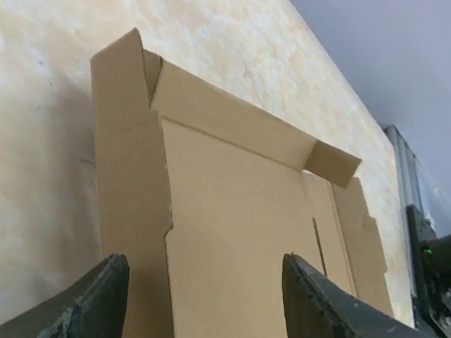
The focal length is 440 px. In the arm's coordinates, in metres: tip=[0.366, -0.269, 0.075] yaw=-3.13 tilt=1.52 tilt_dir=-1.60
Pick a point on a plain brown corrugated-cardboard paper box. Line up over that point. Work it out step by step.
Plain brown corrugated-cardboard paper box: at (224, 197)
Where the gripper would land: (106, 320)
Error right in the image ~ 0.068 m
Error up in the image ~ 0.099 m
Image right, in the arm's axes = (cos(yaw), sin(yaw)) = (cos(-3.13), sin(-3.13)) = (-1.000, -0.012)
Image up, in the arm's axes = (-sin(yaw), cos(yaw)) = (0.012, -1.000)
Move = error right * image right + error up * image up = 0.068 * (-1.000, -0.012) + 0.099 * (0.012, -1.000) = (-0.067, -0.100) m
New position = tip + move = (0.366, -0.269) + (-0.067, -0.100) = (0.299, -0.369) m
Distance to move = sqrt((-0.067)**2 + (-0.100)**2) = 0.120 m
Lined up before moving (within 0.02 m)? 0.120 >= 0.02, so no
